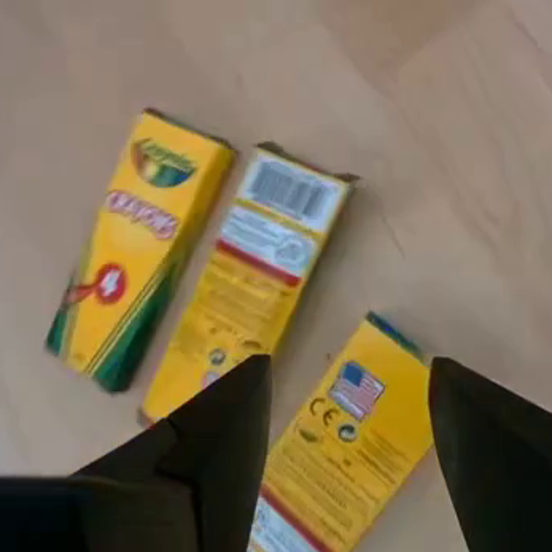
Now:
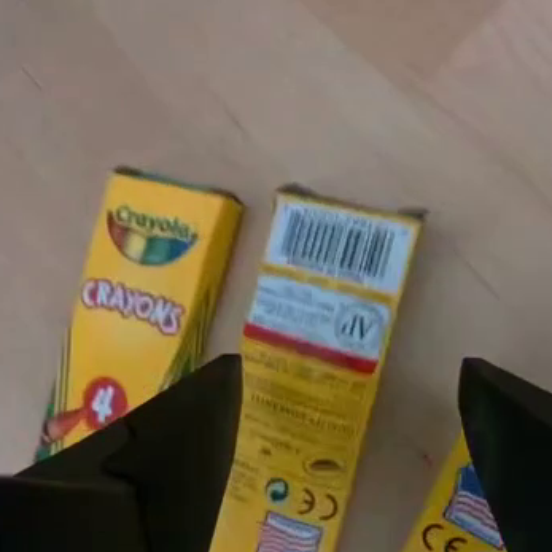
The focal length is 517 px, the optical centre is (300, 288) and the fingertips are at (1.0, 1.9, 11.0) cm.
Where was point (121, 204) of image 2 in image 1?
[146, 137]
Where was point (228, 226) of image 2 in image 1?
[220, 166]
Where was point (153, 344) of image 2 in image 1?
[151, 244]
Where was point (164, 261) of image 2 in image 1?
[169, 185]
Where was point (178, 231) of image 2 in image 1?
[183, 164]
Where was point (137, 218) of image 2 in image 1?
[155, 149]
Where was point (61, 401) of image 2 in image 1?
[80, 277]
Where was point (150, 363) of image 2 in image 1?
[147, 258]
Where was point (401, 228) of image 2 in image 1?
[334, 187]
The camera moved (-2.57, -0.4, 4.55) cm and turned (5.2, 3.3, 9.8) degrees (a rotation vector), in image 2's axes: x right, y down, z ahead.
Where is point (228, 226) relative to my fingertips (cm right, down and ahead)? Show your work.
Match in image 1: (220, 166)
Lens distortion: small
With the camera's turn undone = (220, 166) rotated by (-5.2, -3.3, -9.8) degrees = (175, 231)
Shift in x = 175 - 228 = -53 px
Pixels from centre = 175 - 300 = -125 px
Depth = (focal length * move right - pixels from centre * move ahead) / shift = (517 * (-2.57) - (-125) * 4.55) / (-53) = (-1328.69 - (-568.75)) / (-53) = -759.94 / (-53) = 14.3 cm
Right of the camera = (x - centre x) * depth / focal length = (228 - 300) * 14.3 / 517 = -2.0 cm
Down from the camera = (y - centre y) * depth / focal length = (226 - 288) * 14.3 / 517 = -1.7 cm
From the fingertips = (right, down, depth) - fingertips = (-2.0, -1.7, 14.3) - (1.0, 1.9, 11.0) = (-3.0, -3.6, 3.3) cm
Between the fingers? no
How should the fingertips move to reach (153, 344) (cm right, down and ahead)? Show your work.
Match in image 1: (151, 244)
Lens distortion: small
With the camera's turn undone = (151, 244) rotated by (-5.2, -3.3, -9.8) degrees = (117, 319)
Shift in x = 117 - 153 = -36 px
Pixels from centre = 117 - 300 = -183 px
Depth = (focal length * move right - pixels from centre * move ahead) / shift = (517 * (-2.57) - (-183) * 4.55) / (-36) = (-1328.69 - (-832.65)) / (-36) = -496.04 / (-36) = 13.8 cm
Right of the camera = (x - centre x) * depth / focal length = (153 - 300) * 13.8 / 517 = -3.9 cm
Down from the camera = (y - centre y) * depth / focal length = (344 - 288) * 13.8 / 517 = 1.5 cm
From the fingertips = (right, down, depth) - fingertips = (-3.9, 1.5, 13.8) - (1.0, 1.9, 11.0) = (-4.9, -0.4, 2.8) cm
Between the fingers? no
